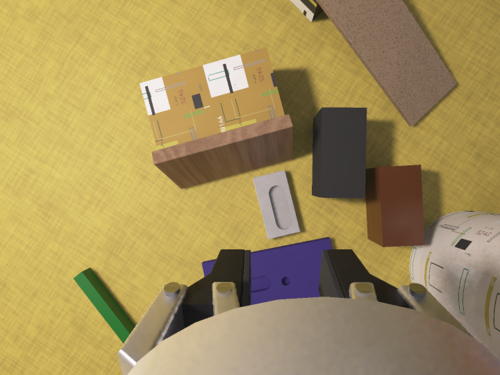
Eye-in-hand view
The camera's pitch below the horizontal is 87°.
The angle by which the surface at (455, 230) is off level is 89°.
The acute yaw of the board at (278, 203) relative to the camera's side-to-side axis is 76°.
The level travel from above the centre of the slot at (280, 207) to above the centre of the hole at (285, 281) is 7.8 centimetres.
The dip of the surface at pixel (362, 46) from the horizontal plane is 17°.
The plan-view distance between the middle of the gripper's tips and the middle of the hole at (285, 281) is 7.3 centimetres.
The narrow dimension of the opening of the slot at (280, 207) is 1.7 centimetres.
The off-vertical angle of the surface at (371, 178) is 0°.
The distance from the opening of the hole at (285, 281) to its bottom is 0.6 centimetres.
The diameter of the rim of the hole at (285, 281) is 0.9 centimetres.
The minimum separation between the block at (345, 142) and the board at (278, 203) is 2.2 centimetres.
